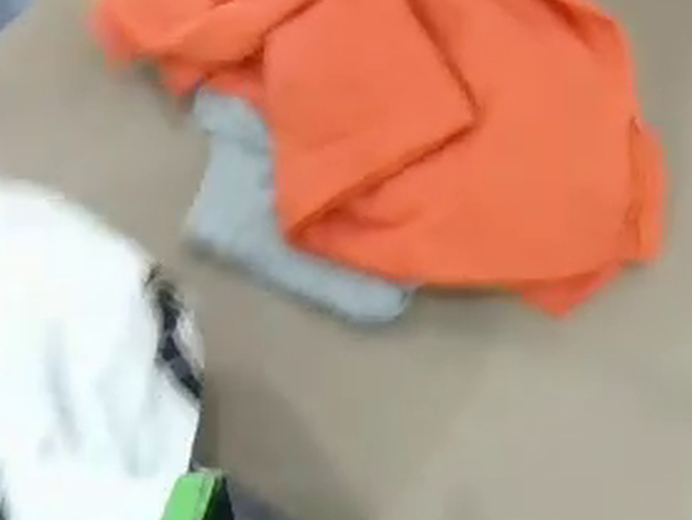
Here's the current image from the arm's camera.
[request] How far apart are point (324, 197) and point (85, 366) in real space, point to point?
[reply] 15.6 centimetres
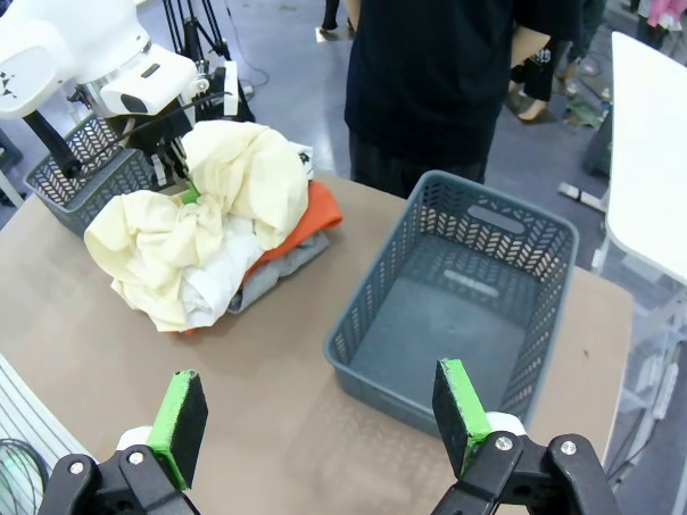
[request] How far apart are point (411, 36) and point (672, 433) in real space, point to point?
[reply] 169.8 centimetres
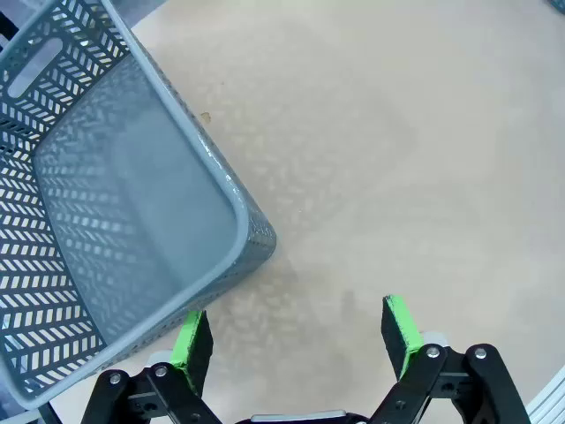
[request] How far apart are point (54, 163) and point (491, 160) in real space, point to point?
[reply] 45.0 centimetres
